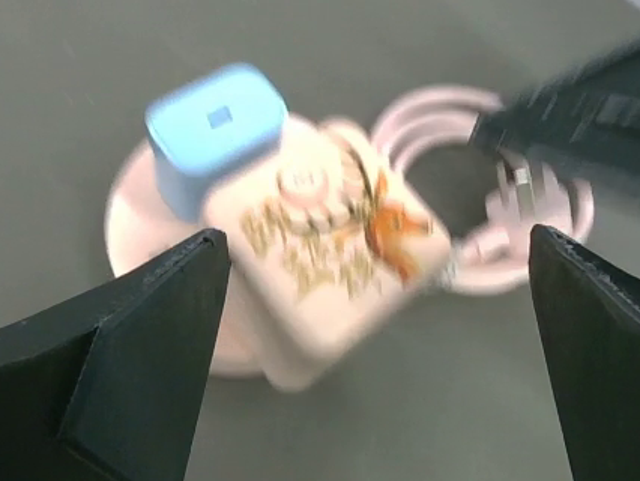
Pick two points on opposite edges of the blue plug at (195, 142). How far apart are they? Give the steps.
Real size ≈ 4.9 cm
Opposite edges: (156, 178), (267, 79)
Size in the image = √((267 - 156)² + (178 - 79)²) = 149 px
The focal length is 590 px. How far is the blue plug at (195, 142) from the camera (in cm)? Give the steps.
Distance = focal length × real size / size in the image = 590 × 4.9 / 149 = 19.4 cm
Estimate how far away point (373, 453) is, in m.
0.218
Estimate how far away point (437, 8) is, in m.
0.339
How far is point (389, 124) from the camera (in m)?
0.286
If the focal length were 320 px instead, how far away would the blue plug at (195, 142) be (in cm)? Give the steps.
Distance = focal length × real size / size in the image = 320 × 4.9 / 149 = 10.5 cm
